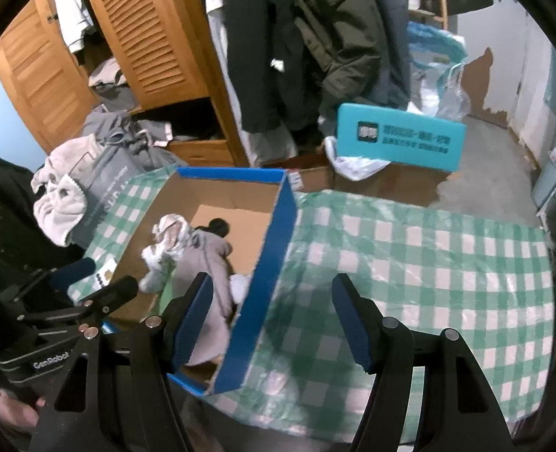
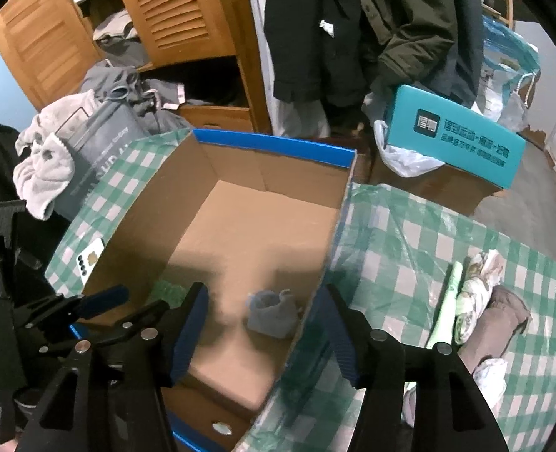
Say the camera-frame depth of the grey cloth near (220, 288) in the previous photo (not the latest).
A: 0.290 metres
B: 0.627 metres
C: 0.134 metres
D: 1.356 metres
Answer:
A
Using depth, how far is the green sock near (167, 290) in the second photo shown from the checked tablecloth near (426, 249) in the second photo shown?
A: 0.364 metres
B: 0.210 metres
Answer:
A
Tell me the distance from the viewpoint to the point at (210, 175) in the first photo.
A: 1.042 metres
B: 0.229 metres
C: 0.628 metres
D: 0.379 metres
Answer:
D
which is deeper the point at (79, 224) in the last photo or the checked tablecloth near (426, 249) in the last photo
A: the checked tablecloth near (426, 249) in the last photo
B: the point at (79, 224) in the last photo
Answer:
B
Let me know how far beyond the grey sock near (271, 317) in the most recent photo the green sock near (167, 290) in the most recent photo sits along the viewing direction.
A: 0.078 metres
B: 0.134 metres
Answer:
A
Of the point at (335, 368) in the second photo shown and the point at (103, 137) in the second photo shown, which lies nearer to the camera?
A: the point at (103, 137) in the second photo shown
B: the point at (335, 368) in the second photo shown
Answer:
B
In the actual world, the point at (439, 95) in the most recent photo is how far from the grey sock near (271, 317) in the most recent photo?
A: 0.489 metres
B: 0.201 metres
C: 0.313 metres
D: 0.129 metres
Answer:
A
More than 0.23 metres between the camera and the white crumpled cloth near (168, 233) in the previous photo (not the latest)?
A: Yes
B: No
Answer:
A
